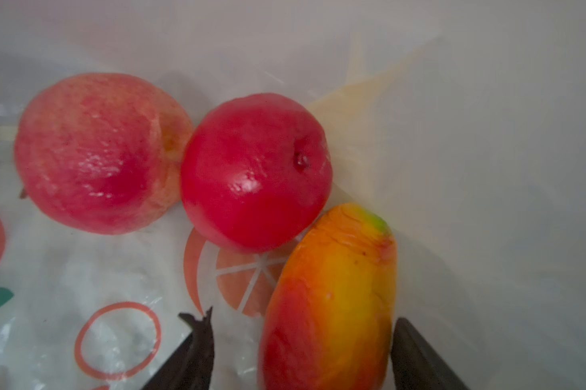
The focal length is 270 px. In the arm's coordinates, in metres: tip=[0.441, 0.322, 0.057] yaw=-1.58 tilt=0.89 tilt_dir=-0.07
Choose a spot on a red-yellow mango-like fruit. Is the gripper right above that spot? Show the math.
Red-yellow mango-like fruit: pixel (333, 307)
Going straight down, the gripper lands at: (306, 334)
Offset right in the picture ≈ 0.008 m
Offset up in the picture ≈ 0.008 m
Picture right, in the arm's axes = (cos(yaw), sin(yaw)) = (cos(-1.58), sin(-1.58)) = (-0.009, -1.000)
Picture up, in the arm's axes = (-sin(yaw), cos(yaw)) = (1.000, -0.009)
Move = offset right * picture right + offset up * picture up = 0.008 * (-0.009, -1.000) + 0.008 * (1.000, -0.009) = (0.008, -0.008) m
New position = tip + move = (0.441, 0.322) + (0.008, -0.008) = (0.449, 0.314) m
Distance to move = sqrt(0.008^2 + (-0.008)^2) = 0.011 m
Lined up (within 0.02 m)? 0.011 < 0.02, so yes
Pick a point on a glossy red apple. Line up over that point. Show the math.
Glossy red apple: pixel (254, 173)
Going straight down, the gripper lands at: (306, 334)
Offset right in the picture ≈ -0.019 m
Offset up in the picture ≈ 0.049 m
Picture right, in the arm's axes = (cos(yaw), sin(yaw)) = (cos(-1.58), sin(-1.58)) = (-0.009, -1.000)
Picture up, in the arm's axes = (-sin(yaw), cos(yaw)) = (1.000, -0.009)
Move = offset right * picture right + offset up * picture up = -0.019 * (-0.009, -1.000) + 0.049 * (1.000, -0.009) = (0.049, 0.019) m
New position = tip + move = (0.441, 0.322) + (0.049, 0.019) = (0.490, 0.341) m
Distance to move = sqrt(0.049^2 + 0.019^2) = 0.053 m
Already lined up (within 0.02 m)? 0.053 >= 0.02, so no
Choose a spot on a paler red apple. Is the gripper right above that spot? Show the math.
Paler red apple: pixel (100, 153)
Going straight down, the gripper lands at: (306, 334)
Offset right in the picture ≈ -0.072 m
Offset up in the picture ≈ 0.053 m
Picture right, in the arm's axes = (cos(yaw), sin(yaw)) = (cos(-1.58), sin(-1.58)) = (-0.009, -1.000)
Picture up, in the arm's axes = (-sin(yaw), cos(yaw)) = (1.000, -0.009)
Move = offset right * picture right + offset up * picture up = -0.072 * (-0.009, -1.000) + 0.053 * (1.000, -0.009) = (0.054, 0.072) m
New position = tip + move = (0.441, 0.322) + (0.054, 0.072) = (0.495, 0.394) m
Distance to move = sqrt(0.054^2 + 0.072^2) = 0.090 m
Lined up (within 0.02 m)? 0.090 >= 0.02, so no
